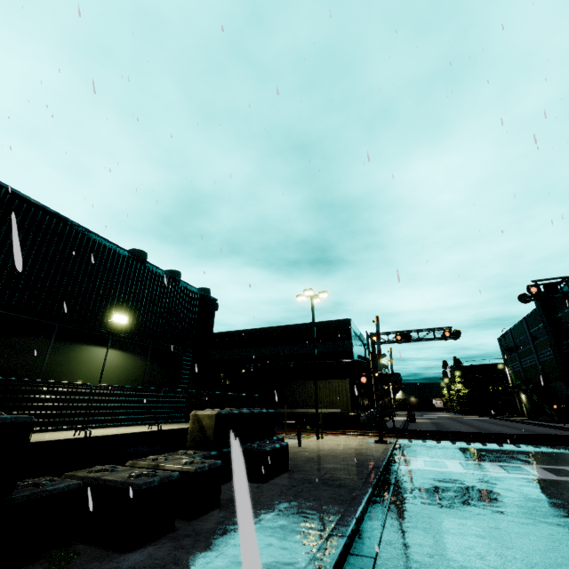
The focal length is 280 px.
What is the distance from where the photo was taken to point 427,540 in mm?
5148

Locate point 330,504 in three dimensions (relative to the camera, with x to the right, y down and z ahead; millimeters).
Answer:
(998, 4798, 6203)

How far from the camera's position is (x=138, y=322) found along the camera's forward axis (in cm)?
924

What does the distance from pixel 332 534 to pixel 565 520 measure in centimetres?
548

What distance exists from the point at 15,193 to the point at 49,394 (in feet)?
15.4

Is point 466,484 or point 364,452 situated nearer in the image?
point 466,484

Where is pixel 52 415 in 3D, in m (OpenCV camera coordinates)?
(-5.44, 3.08, 6.68)

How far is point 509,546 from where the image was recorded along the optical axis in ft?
16.3

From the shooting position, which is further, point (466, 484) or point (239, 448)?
point (466, 484)

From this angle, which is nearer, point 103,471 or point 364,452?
point 103,471

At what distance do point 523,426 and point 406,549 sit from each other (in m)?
42.2

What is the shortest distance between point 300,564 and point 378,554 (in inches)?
66.7

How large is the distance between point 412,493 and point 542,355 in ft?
157

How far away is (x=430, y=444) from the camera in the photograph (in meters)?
17.2

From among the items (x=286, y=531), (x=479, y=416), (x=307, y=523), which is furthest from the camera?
(x=479, y=416)

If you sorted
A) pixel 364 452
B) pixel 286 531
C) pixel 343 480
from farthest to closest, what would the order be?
pixel 364 452 > pixel 343 480 > pixel 286 531

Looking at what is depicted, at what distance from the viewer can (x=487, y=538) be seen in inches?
207

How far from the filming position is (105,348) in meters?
8.23

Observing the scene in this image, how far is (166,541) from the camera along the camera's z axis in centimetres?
449

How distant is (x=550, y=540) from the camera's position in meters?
5.20

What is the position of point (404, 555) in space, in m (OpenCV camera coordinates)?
(1.97, 4.43, 4.66)

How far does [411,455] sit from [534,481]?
5494 mm

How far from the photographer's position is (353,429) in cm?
2347
